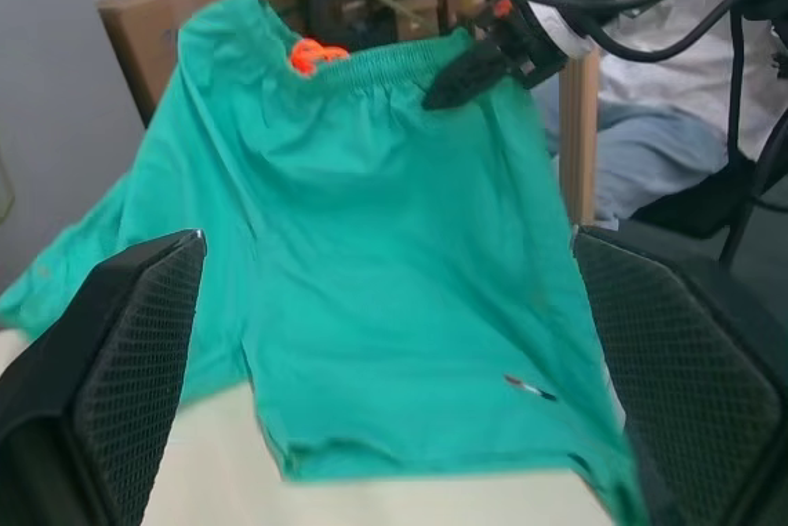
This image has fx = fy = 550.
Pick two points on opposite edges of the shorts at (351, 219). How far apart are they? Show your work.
Physical size ≈ 28.8 cm
Edges: (306, 480), (381, 47)
Apparent size = √((381 - 306)² + (480 - 47)²) = 439 px
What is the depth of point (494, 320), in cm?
38.7
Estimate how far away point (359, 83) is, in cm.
40.1
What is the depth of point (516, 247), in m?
0.37
